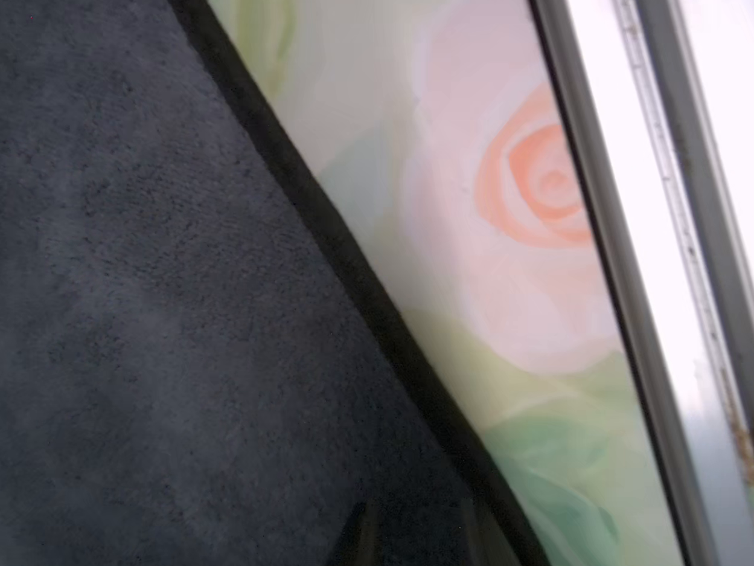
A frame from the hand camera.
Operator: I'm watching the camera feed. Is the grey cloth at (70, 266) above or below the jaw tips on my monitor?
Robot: above
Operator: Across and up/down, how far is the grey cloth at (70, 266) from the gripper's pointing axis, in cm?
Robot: left: 10.9cm, up: 3.1cm
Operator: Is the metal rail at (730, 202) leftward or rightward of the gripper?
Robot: right
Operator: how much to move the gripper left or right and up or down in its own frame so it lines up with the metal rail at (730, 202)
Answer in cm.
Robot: right: 6.0cm, up: 6.3cm
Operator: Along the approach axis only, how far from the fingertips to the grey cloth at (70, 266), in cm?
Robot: approx. 5.0cm
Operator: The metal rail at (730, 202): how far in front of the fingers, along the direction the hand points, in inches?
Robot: approx. 0.5in
